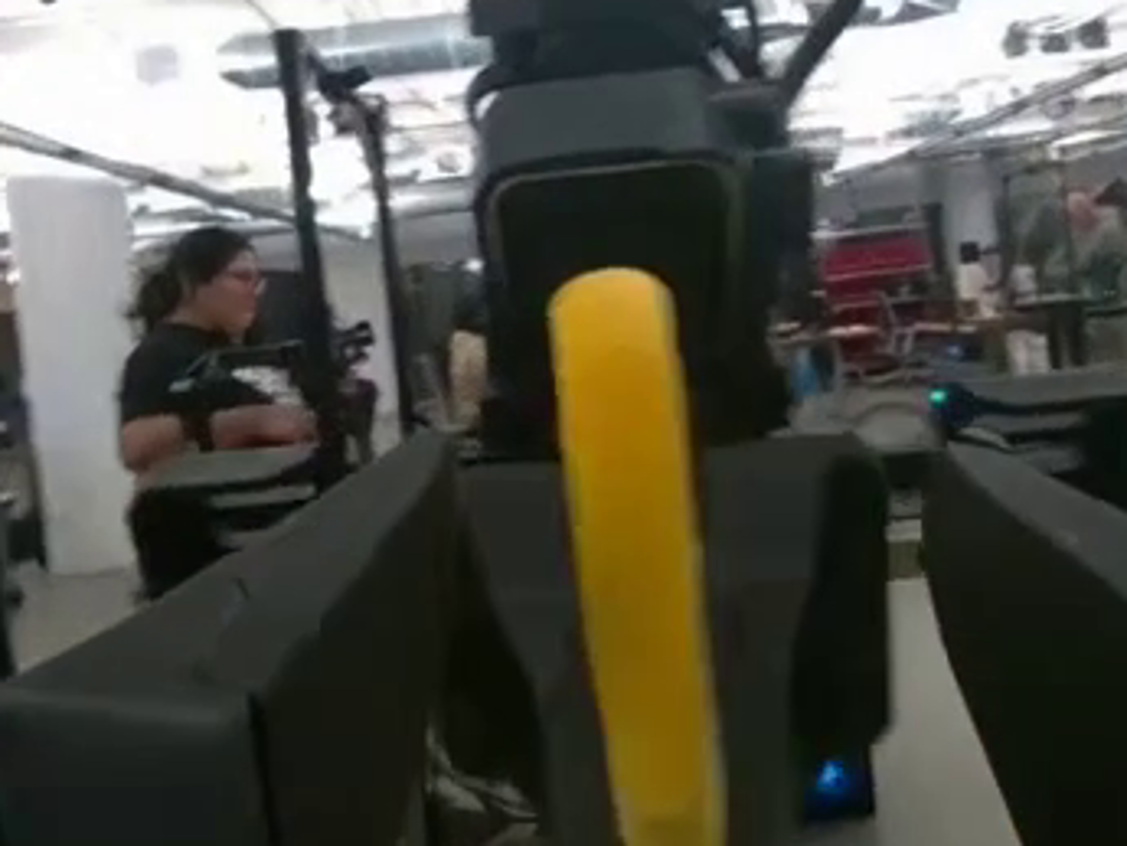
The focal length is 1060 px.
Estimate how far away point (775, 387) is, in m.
0.208
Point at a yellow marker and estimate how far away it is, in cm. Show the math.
Pixel: (615, 311)
Endpoints: (581, 602), (701, 588)
Size in the image = sqrt((701 - 581)^2 + (602 - 588)^2) = 121 px
Real size ≈ 1.2 cm
Distance from the camera = focal length * real size / size in the image = 1060 * 1.2 / 121 = 10.5 cm
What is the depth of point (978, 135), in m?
5.171
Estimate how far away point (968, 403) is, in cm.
19.8
